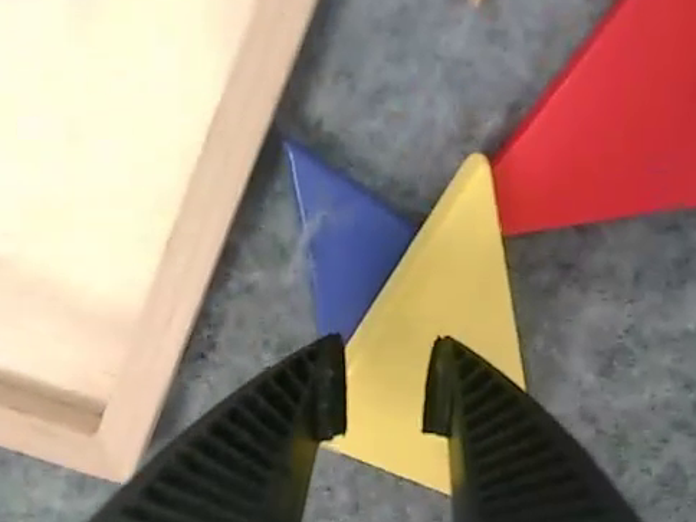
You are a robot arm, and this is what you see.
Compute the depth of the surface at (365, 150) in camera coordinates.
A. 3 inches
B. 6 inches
B
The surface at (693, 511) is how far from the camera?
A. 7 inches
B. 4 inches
A
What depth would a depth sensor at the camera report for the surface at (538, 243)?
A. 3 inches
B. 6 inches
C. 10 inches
B
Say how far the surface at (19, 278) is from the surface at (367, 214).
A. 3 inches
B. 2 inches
A
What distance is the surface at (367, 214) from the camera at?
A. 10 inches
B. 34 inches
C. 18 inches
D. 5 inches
D
